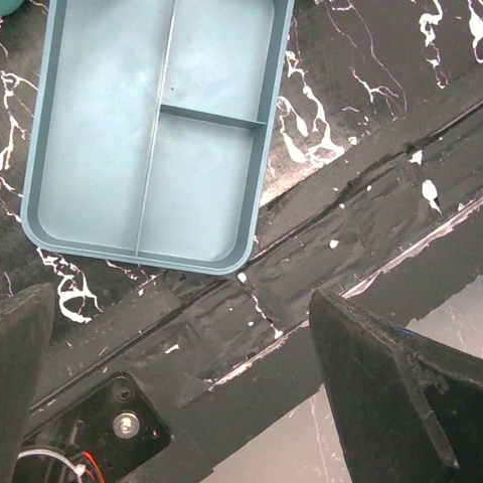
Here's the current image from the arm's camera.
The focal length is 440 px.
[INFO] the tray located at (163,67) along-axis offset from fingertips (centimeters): 20.9
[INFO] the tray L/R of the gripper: left
